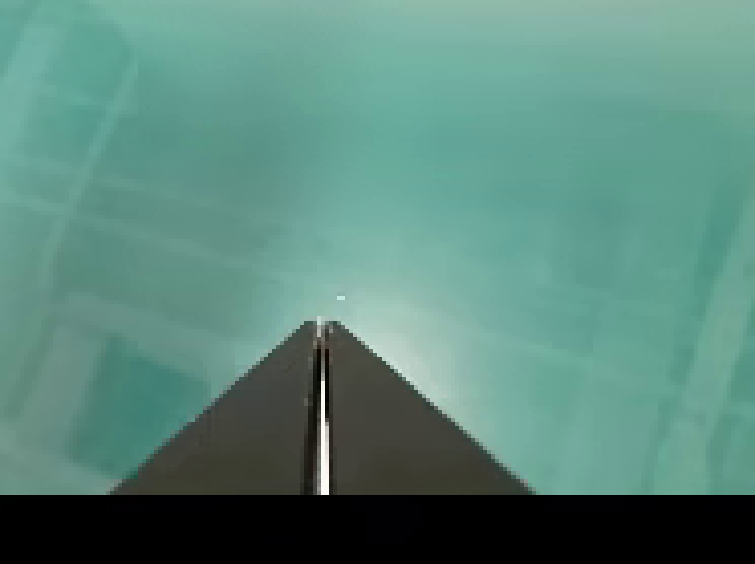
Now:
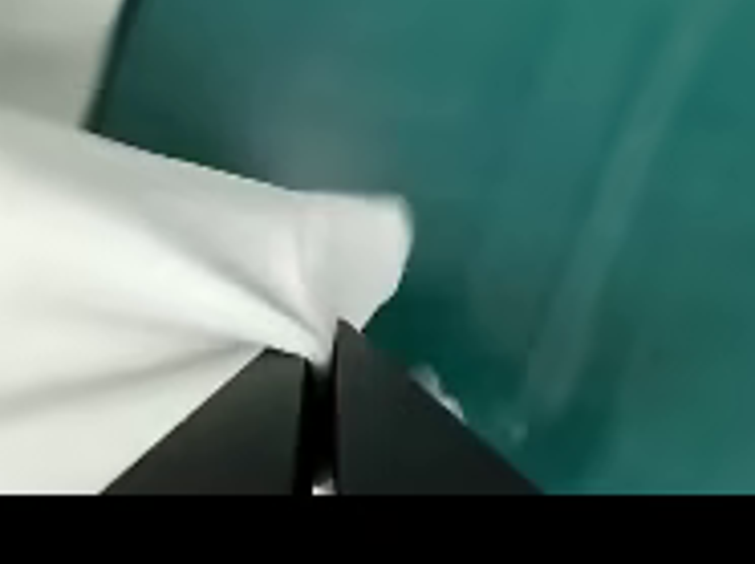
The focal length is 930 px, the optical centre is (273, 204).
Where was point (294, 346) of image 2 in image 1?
moved
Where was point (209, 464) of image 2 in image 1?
on the gripper
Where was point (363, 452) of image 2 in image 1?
on the gripper
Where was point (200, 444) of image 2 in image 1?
on the gripper
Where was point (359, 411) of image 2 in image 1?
on the gripper
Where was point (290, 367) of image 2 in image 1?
on the gripper
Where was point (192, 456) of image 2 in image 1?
on the gripper
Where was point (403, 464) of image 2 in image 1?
on the gripper
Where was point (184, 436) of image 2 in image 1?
on the gripper
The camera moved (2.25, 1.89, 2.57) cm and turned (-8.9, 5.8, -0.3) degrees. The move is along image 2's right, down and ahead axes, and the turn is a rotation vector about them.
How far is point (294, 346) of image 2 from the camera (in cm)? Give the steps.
Same point in image 1: it moved, so can't triangulate
Depth by eye ≈ 15.2 cm
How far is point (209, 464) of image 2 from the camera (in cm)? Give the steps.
Same point in image 1: it moves with the camera, so can't triangulate
Depth by eye ≈ 11.1 cm
